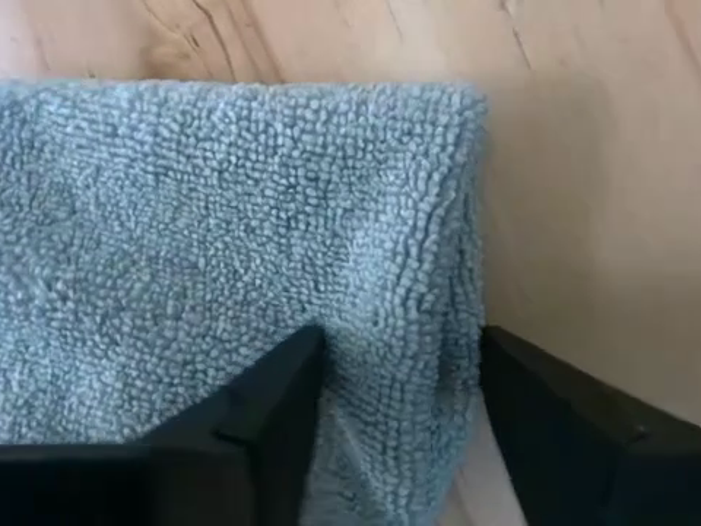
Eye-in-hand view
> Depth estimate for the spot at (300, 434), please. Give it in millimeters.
83 millimeters
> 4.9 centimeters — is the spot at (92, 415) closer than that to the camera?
no
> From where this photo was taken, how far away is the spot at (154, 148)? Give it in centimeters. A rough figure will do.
11 centimeters
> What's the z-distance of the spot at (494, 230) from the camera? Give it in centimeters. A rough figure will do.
10 centimeters
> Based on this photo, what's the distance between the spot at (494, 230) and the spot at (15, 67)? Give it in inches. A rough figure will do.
5 inches
